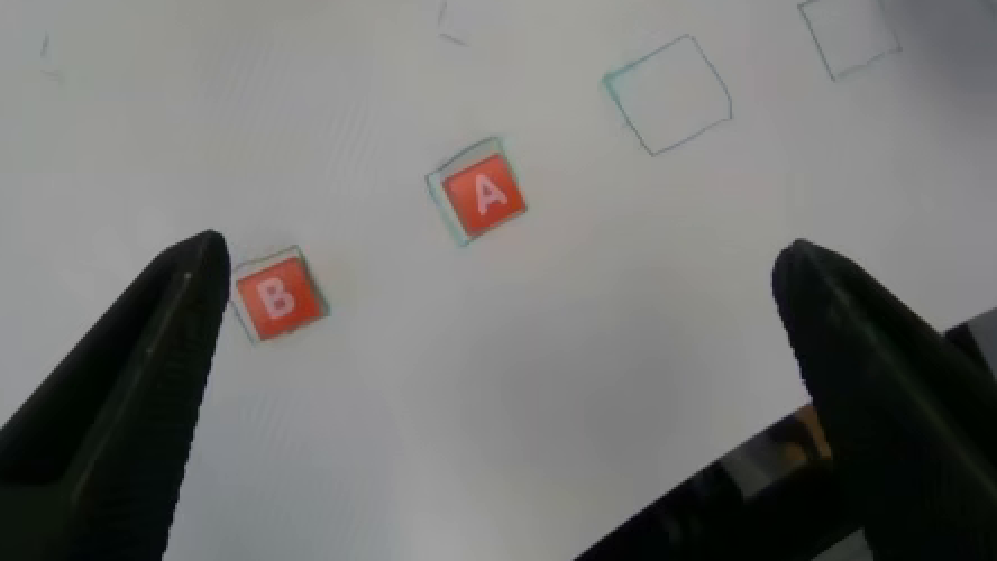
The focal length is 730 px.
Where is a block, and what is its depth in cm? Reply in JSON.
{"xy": [277, 299], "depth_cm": 33.0}
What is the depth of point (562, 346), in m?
0.370
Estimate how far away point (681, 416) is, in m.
0.382
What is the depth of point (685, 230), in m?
0.383
